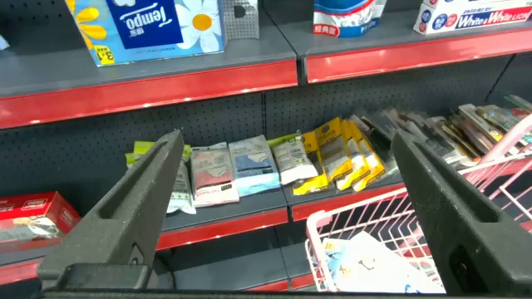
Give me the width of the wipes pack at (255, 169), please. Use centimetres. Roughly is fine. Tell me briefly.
My estimate is 12 cm.
